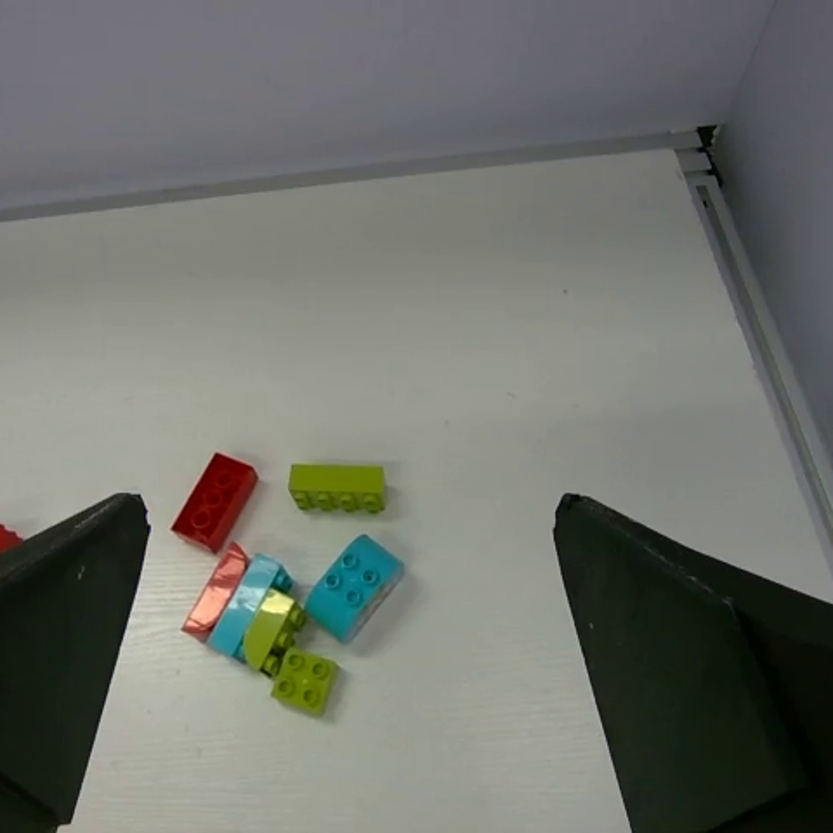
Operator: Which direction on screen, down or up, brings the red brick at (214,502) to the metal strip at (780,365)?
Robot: Up.
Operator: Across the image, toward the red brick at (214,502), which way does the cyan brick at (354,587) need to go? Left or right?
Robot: Left.
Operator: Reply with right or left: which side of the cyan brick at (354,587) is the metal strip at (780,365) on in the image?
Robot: Right.
